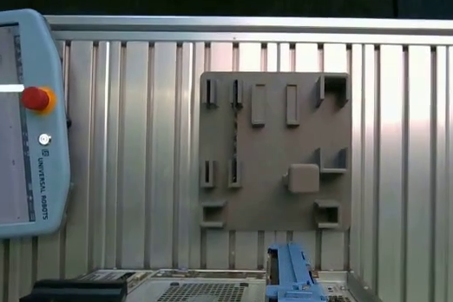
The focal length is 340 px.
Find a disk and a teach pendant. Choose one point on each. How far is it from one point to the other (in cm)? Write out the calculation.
Disk: pixel (294, 283), depth ≈ 17.5 cm
Teach pendant: pixel (20, 122), depth ≈ 44.3 cm
Gap in the image plane ≈ 36.3 cm
Depth gap = 44.3 - 17.5 = 26.8 cm
Straight-line distance = √(gap in the image plane² + depth gap²) = √(36.3² + 26.8²) = 45.1 cm
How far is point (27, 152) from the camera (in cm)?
44.2
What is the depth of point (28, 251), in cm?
47.6
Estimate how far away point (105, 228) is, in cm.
47.4
